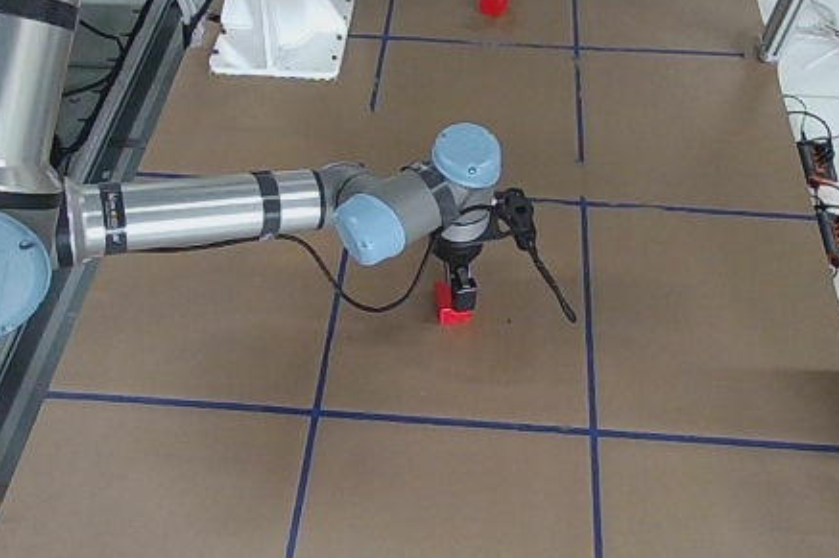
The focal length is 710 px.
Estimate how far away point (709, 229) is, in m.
1.211
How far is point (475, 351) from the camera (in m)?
1.079
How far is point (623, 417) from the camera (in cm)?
102.1
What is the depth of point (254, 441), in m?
1.000
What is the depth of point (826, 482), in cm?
96.6
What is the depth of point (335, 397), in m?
1.034
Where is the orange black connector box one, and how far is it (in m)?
(816, 154), 1.387 m
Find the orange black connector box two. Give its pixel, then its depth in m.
(836, 221), 1.297 m
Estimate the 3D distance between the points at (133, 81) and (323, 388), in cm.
185.4
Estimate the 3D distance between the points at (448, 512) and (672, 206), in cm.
63.9
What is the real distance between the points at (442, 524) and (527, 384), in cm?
23.1
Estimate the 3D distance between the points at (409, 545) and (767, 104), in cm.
103.4
